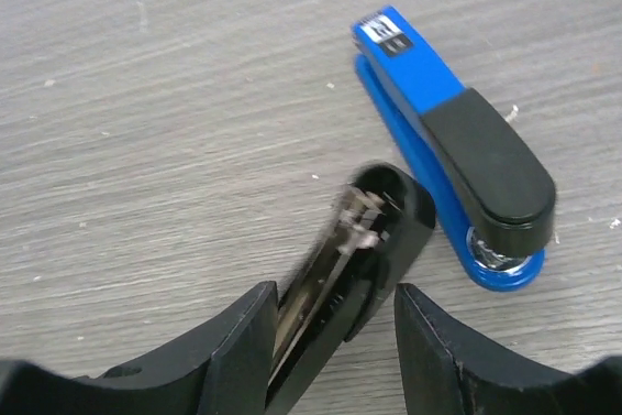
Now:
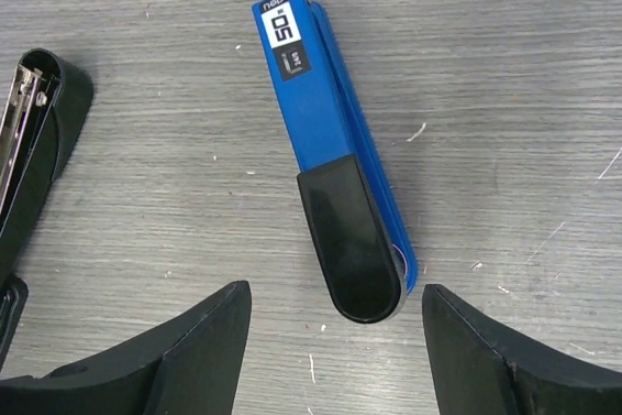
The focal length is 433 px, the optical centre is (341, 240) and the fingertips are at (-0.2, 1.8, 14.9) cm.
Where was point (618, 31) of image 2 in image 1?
out of view
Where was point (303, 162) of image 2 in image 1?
[425, 106]
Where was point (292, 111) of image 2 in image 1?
[404, 77]
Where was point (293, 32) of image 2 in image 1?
[393, 29]
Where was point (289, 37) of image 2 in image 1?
[389, 32]
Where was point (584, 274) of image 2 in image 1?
out of view
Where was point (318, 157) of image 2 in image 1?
[438, 100]
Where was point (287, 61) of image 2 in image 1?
[390, 45]
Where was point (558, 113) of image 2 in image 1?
out of view
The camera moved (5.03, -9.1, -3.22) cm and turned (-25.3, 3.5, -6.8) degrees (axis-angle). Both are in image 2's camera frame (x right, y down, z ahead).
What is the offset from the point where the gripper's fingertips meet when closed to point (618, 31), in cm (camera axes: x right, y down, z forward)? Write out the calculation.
Same point in image 1: out of view, so can't triangulate
Estimated depth ≈ 19.2 cm
Right of the camera ≈ 12.4 cm
Down from the camera ≈ -9.4 cm
Offset = (right, down, depth) - fingertips = (12.4, -9.4, 19.2) - (-0.2, 1.8, 14.9) = (12.6, -11.2, 4.3) cm
Would the fingertips close on that exact spot? no
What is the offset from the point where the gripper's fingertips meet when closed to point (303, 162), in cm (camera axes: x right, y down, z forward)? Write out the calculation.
Same point in image 1: (425, 106)
Lens distortion: small
Corrected for the turn = (425, 106) rotated by (25.3, -3.5, 6.8) degrees = (450, -138)
Disparity in y = -138 - 162 = -300 px
Pixels from centre = -138 - 240 = -378 px
Depth = (focal length * move down - pixels from centre * move ahead) / disparity = (433 * (-9.1) - (-378) * (-3.22)) / (-300) = (-3940.3 - 1217.16) / (-300) = -5157.46 / (-300) = 17.2 cm
Right of the camera = (x - centre x) * depth / focal length = (303 - 341) * 17.2 / 433 = -1.5 cm
Down from the camera = (y - centre y) * depth / focal length = (162 - 240) * 17.2 / 433 = -3.1 cm
Offset = (right, down, depth) - fingertips = (-1.5, -3.1, 17.2) - (-0.2, 1.8, 14.9) = (-1.3, -4.9, 2.3) cm
Would the fingertips close on that exact spot? no
